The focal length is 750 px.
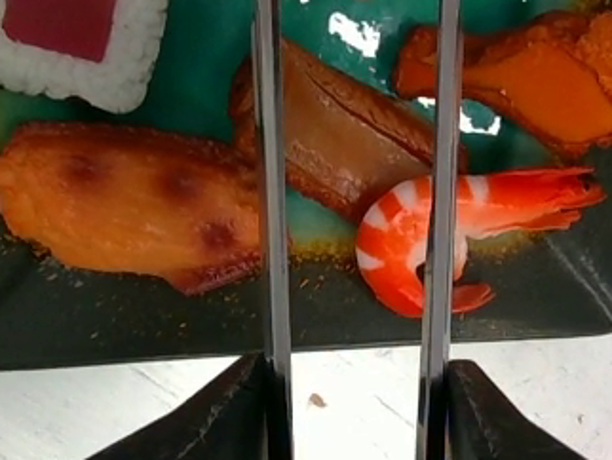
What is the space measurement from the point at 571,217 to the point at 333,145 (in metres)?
0.074

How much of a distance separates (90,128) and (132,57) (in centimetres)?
2.4

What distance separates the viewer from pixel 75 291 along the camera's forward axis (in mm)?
205

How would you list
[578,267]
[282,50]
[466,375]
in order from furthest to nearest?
[578,267]
[282,50]
[466,375]

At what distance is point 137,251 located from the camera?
0.637 ft

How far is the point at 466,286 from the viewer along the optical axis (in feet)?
0.727

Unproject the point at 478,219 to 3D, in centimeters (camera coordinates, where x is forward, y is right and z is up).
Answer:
(20.1, 4.7, 0.3)

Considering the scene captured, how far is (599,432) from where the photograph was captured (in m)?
0.282

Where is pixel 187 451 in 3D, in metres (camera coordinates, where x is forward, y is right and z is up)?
(0.095, -0.015, -0.028)

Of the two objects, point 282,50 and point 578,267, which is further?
point 578,267

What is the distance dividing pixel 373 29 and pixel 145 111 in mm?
64

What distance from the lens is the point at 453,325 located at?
0.730ft

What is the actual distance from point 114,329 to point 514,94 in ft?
0.407

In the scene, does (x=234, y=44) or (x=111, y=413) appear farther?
(x=111, y=413)

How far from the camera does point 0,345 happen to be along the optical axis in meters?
0.204

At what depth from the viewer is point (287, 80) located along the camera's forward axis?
188 millimetres

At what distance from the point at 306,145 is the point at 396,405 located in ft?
0.370

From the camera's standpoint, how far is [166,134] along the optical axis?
7.74 inches

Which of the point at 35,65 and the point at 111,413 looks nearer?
the point at 35,65

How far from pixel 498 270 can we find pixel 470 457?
140mm

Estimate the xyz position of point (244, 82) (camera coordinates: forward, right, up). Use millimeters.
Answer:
(190, -15, 36)

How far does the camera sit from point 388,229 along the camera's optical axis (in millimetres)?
199

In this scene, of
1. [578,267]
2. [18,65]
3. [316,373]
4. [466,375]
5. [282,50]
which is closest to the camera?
[466,375]
